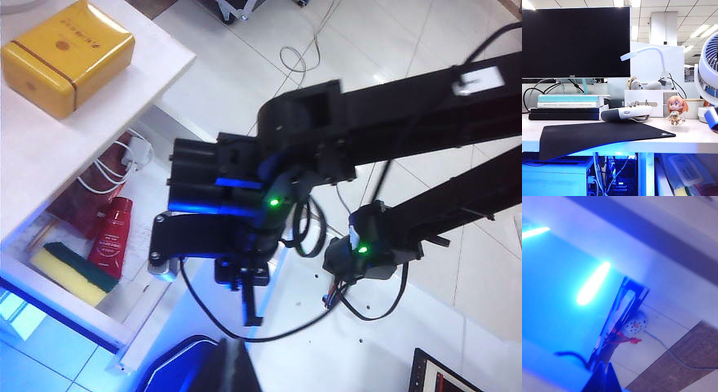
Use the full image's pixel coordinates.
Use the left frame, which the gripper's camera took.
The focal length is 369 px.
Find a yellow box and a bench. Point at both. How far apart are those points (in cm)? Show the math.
Yellow box: pixel (66, 55), depth ≈ 42.7 cm
Bench: pixel (49, 139), depth ≈ 44.0 cm
Difference across the image ≈ 9.8 cm
Depth difference = 44.0 − 42.7 = 1.3 cm
Total distance = √(difference across the image² + depth difference²) = √(9.8² + 1.3²) = 9.9 cm
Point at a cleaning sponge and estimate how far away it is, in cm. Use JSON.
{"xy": [76, 266], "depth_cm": 49.1}
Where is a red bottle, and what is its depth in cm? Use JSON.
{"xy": [113, 236], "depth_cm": 56.5}
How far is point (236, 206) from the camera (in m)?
0.305
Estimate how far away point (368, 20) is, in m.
2.377
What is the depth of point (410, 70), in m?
2.358
